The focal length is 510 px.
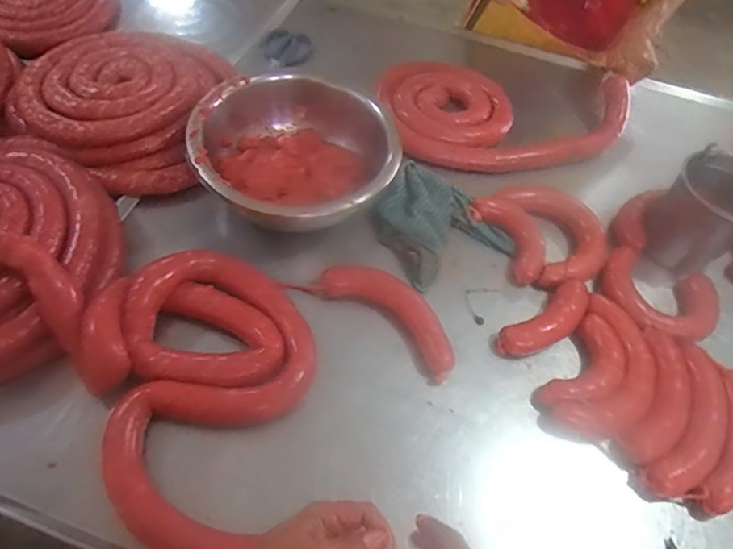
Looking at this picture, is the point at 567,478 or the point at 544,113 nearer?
the point at 567,478

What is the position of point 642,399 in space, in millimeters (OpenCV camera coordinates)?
(339, 154, 645)

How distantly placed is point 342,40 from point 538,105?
490mm

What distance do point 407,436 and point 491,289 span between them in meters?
0.255

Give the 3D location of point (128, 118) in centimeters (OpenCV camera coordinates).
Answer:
(-34.8, -22.8, 74.0)

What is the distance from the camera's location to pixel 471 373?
66.4 centimetres

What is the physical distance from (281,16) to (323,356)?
743mm

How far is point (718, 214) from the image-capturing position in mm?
735

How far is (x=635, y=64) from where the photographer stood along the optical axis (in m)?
0.917

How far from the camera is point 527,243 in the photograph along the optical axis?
0.737m

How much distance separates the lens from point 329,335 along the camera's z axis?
67.0cm

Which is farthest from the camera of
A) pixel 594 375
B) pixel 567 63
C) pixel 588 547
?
pixel 567 63

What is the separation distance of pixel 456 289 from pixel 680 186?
361 millimetres

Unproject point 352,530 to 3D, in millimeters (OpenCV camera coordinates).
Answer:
(-12, 209, 417)

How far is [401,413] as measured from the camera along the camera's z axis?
0.623m

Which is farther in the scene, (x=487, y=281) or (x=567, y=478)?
(x=487, y=281)

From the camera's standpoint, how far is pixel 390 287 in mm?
684

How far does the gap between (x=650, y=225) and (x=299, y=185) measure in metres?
0.535

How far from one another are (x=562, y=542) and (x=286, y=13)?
40.66 inches

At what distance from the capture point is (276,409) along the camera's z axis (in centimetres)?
58.8

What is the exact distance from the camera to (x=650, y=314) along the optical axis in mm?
723

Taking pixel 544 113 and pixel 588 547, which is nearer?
pixel 588 547

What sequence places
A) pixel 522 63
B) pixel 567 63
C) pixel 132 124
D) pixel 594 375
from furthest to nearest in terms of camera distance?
pixel 522 63 > pixel 567 63 > pixel 132 124 > pixel 594 375
